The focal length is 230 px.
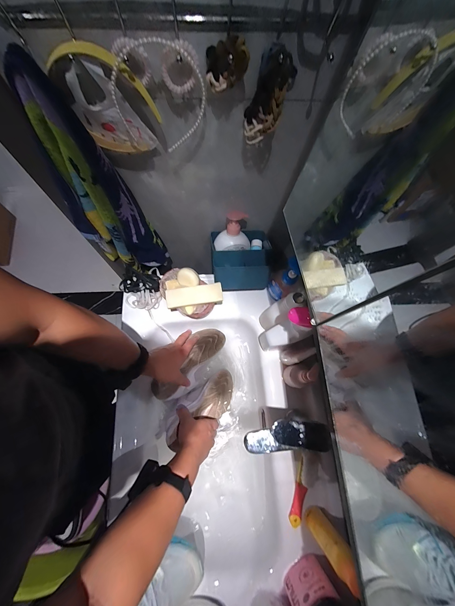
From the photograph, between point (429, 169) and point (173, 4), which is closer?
point (173, 4)

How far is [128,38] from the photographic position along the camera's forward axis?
0.27m

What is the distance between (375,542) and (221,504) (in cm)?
35.0

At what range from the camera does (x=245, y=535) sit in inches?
21.83

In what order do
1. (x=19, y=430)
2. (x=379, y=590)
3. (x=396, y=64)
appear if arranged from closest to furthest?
(x=19, y=430) < (x=396, y=64) < (x=379, y=590)

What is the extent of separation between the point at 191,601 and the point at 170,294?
624mm

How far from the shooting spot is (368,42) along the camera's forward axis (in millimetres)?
310

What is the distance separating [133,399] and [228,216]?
0.51m

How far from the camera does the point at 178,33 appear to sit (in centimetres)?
28.1

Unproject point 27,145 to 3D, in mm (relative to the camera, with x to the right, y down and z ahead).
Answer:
(-363, -286, 407)

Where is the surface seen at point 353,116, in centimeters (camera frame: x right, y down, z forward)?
(23.2, -34.9, 44.0)

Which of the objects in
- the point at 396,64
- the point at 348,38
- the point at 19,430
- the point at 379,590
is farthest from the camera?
the point at 379,590

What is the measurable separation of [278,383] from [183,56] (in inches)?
25.71

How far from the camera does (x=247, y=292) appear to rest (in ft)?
2.23

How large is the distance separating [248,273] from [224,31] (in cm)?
42.1

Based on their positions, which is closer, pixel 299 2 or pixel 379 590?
pixel 299 2

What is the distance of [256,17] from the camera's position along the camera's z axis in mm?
277

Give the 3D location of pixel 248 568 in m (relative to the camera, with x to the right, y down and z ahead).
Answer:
(0.044, 0.571, 0.513)

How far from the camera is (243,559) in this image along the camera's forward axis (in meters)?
0.53

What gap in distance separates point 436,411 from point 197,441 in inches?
21.80

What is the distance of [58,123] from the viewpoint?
1.071 feet

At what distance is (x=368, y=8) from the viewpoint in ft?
0.92
